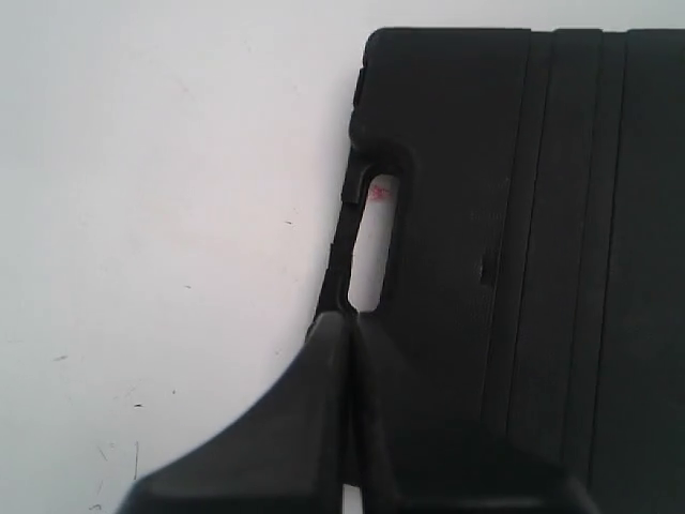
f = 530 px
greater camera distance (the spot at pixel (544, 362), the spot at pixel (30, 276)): the spot at pixel (30, 276)
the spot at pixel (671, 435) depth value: 24 cm
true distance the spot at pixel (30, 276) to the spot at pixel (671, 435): 44 cm
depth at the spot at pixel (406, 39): 32 cm
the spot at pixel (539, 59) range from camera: 30 cm
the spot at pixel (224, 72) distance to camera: 41 cm
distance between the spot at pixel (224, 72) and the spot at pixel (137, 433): 27 cm
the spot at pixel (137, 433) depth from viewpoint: 37 cm
